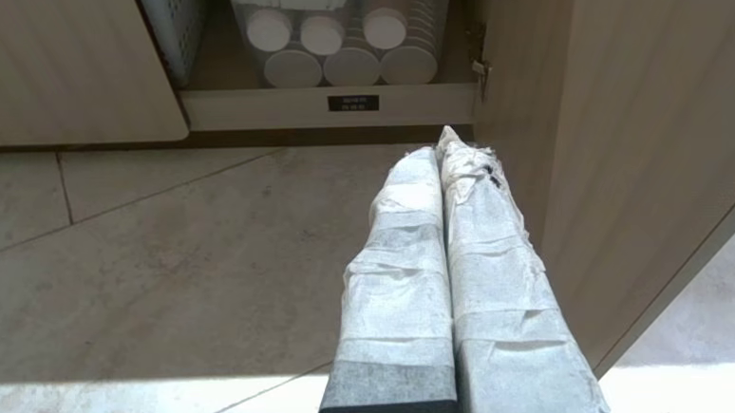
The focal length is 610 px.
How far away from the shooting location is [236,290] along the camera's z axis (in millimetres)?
809

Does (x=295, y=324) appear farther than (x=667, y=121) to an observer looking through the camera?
Yes

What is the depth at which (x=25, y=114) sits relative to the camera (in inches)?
33.07

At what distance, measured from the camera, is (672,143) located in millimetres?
349

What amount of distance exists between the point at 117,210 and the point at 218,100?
0.711 ft

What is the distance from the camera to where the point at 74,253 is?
850mm

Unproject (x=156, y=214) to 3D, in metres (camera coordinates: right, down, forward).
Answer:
(-0.299, 0.010, 0.881)

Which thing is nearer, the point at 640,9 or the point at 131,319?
the point at 640,9

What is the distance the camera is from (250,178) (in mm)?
912

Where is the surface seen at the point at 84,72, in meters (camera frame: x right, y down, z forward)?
(-0.353, -0.168, 0.775)

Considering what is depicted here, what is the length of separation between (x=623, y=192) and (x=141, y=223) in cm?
67.4

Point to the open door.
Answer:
[633, 89]

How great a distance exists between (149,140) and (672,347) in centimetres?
75.7

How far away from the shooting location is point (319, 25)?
0.793 metres

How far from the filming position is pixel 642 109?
1.237 ft

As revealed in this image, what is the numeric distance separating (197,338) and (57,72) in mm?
377

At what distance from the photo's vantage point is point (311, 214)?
0.872m

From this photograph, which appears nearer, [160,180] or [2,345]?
[2,345]
